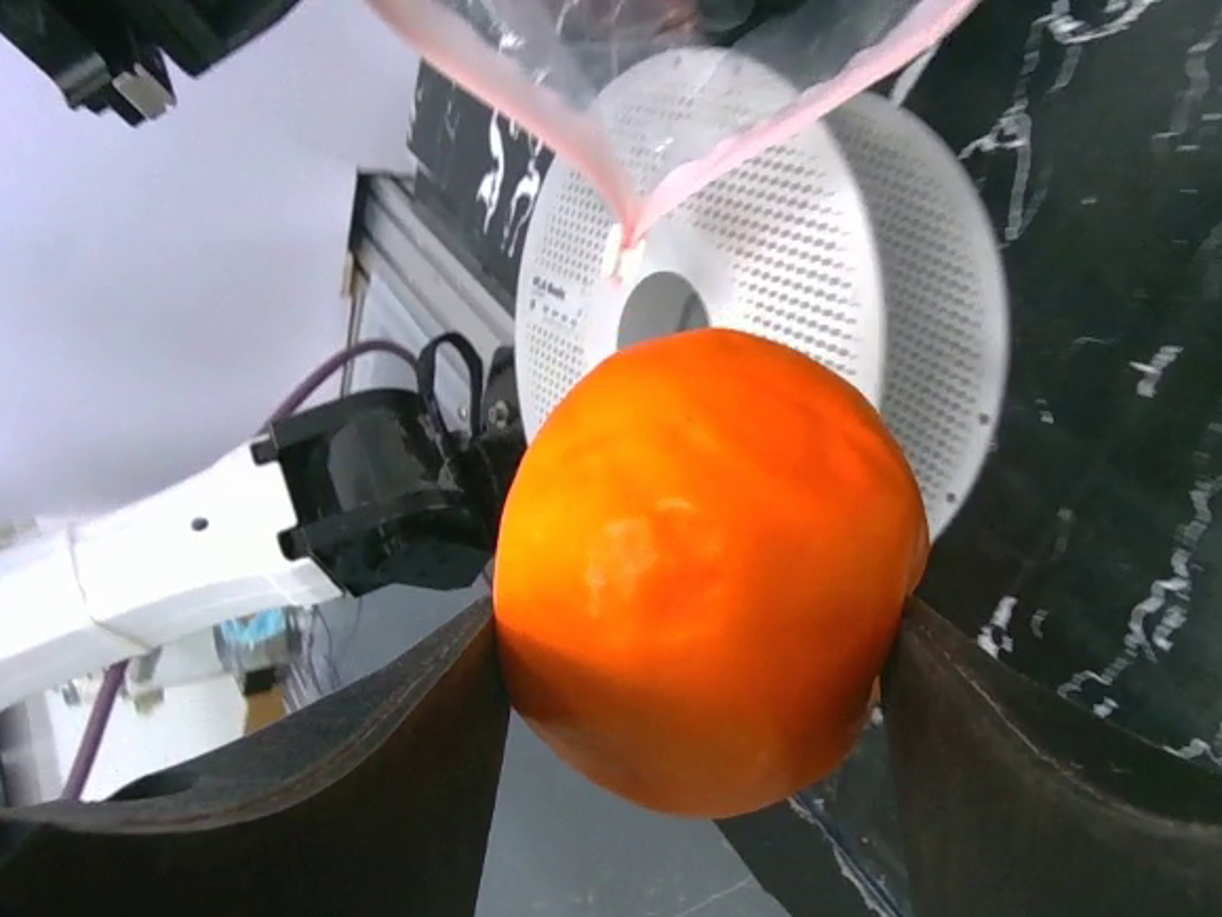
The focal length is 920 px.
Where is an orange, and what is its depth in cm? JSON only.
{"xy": [711, 542], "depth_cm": 11.7}
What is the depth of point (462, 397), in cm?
57.5
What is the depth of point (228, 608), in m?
0.385
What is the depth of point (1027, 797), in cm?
8.1
